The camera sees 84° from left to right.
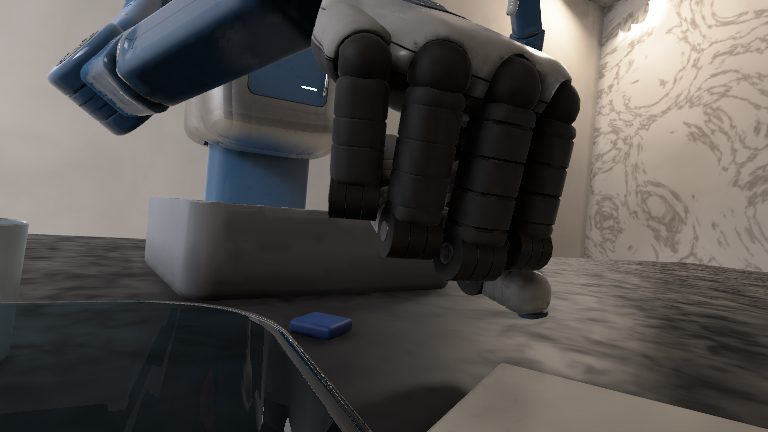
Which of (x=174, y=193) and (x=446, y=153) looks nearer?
(x=446, y=153)

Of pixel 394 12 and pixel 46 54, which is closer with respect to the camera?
pixel 394 12

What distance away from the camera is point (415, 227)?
16.8 cm

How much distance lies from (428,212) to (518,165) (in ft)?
0.132

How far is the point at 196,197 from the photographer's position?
1.754 m

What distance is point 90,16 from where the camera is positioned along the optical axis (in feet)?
5.157

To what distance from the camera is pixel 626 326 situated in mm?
332

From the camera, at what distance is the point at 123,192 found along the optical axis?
1.640 metres

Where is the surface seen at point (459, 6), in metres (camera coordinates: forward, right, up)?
(2.288, 0.406, 1.128)

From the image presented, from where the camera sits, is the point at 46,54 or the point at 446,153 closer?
the point at 446,153

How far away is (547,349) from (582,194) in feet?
9.167

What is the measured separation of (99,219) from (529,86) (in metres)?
1.840

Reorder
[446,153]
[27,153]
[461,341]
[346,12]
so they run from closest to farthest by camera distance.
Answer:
[446,153]
[346,12]
[461,341]
[27,153]

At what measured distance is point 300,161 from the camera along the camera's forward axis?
1220 millimetres

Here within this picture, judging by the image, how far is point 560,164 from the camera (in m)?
0.182

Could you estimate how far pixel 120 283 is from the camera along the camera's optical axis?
33.3 centimetres

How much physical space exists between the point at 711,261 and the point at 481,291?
249.3 cm

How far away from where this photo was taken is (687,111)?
2287 millimetres

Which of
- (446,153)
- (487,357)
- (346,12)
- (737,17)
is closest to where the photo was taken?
(446,153)

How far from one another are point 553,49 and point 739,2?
87.9cm

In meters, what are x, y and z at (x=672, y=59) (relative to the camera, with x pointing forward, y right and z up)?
(2.378, 1.614, 0.875)

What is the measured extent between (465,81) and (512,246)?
0.241 feet

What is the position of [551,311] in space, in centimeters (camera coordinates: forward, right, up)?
(36.7, 14.4, -8.2)
